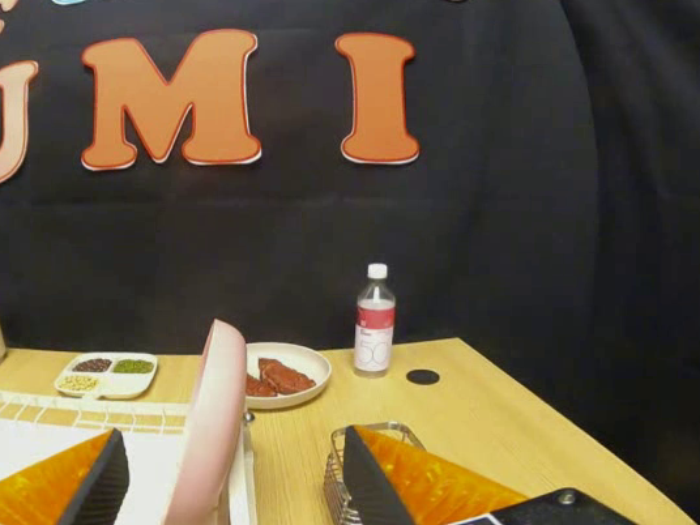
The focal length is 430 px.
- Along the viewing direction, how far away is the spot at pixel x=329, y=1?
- It's roughly 71.2 centimetres from the lens.
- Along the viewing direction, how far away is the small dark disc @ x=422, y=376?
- It's roughly 63.8 centimetres from the lens.
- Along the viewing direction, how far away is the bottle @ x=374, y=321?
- It's roughly 62.0 centimetres from the lens.
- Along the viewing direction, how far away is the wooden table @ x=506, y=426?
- It's roughly 47.7 centimetres from the lens.
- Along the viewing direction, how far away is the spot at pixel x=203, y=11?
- It's roughly 66.6 centimetres from the lens.
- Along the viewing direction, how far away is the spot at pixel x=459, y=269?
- It's roughly 84.9 centimetres from the lens.
